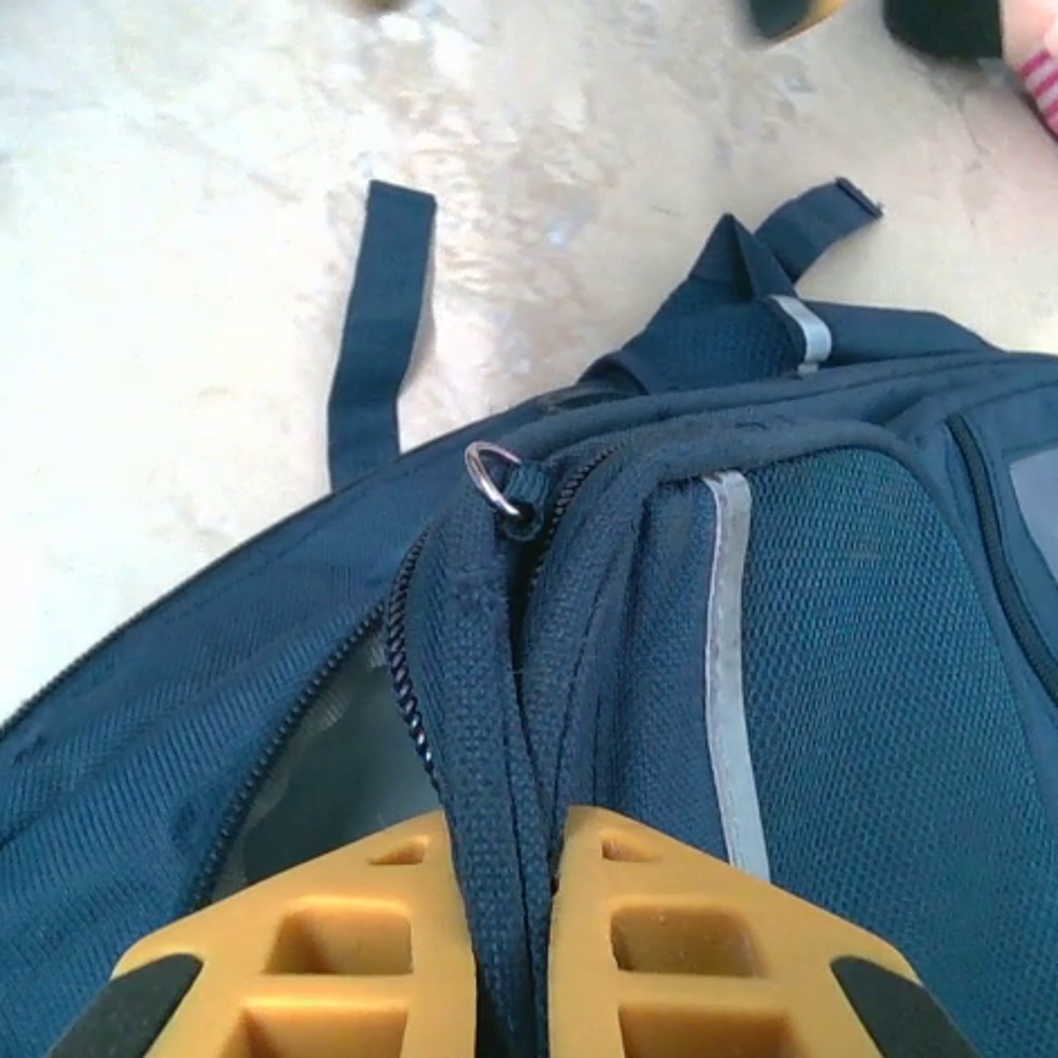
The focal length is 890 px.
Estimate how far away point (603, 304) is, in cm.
33.9
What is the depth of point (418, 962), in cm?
6.2
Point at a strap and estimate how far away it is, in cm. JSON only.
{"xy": [385, 304], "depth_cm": 30.8}
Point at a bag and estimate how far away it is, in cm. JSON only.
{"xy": [838, 594], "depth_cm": 15.5}
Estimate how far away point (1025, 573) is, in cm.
23.2
